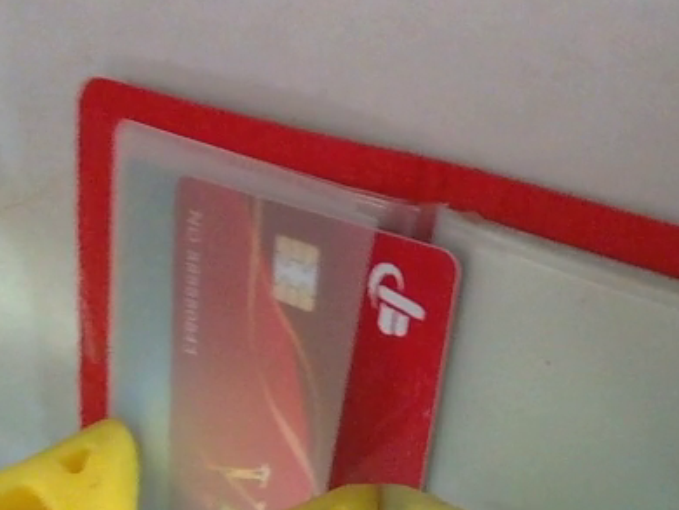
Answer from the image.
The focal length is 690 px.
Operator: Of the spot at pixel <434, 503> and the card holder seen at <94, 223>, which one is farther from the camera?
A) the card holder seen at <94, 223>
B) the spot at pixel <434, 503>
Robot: A) the card holder seen at <94, 223>
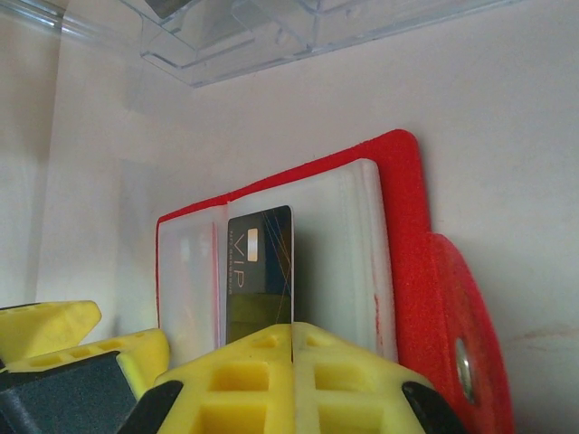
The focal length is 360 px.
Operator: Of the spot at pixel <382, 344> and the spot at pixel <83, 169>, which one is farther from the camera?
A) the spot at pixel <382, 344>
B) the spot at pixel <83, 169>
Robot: B) the spot at pixel <83, 169>
